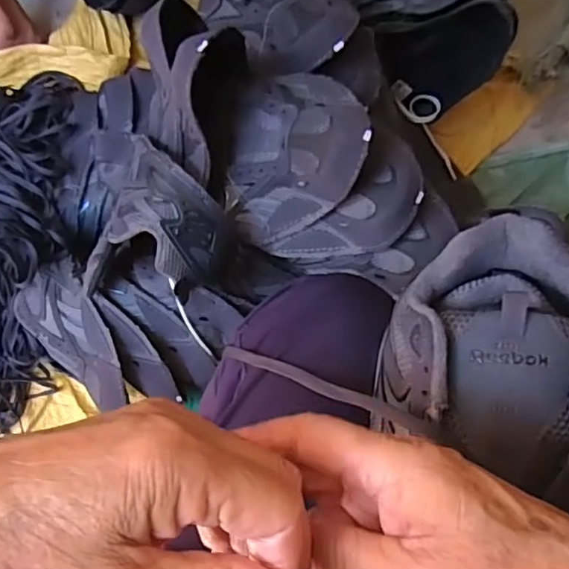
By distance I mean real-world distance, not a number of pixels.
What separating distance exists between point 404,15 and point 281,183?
1.234 feet

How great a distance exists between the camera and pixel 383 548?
18.9 centimetres

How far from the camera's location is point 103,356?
2.170 ft

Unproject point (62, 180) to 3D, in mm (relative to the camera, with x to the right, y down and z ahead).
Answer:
(-285, -128, 725)

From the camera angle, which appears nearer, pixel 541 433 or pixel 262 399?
pixel 541 433

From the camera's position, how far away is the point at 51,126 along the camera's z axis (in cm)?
75.5

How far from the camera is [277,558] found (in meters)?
0.174

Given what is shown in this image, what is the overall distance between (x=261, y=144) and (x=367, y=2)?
361mm

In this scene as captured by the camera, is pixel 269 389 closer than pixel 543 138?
Yes

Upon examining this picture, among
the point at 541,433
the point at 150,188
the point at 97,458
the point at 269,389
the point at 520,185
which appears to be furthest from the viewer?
the point at 520,185

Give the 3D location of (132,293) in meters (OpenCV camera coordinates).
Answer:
(-0.188, 0.013, 0.683)

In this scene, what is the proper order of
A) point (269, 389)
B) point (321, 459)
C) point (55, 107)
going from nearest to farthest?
1. point (321, 459)
2. point (269, 389)
3. point (55, 107)

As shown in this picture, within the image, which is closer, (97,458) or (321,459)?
(97,458)

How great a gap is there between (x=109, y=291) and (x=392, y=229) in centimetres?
33.8

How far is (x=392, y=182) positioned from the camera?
22.24 inches

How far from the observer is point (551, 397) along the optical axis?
0.283m

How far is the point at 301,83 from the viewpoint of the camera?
604 millimetres

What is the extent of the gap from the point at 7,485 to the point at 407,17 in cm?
82.0

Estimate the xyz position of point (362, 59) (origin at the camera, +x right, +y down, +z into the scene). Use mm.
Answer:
(80, -243, 710)

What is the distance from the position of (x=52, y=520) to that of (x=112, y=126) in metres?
0.689

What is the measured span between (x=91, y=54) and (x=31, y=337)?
0.454 meters

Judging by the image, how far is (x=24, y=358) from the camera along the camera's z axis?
28.68 inches

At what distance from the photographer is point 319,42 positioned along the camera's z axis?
25.61 inches
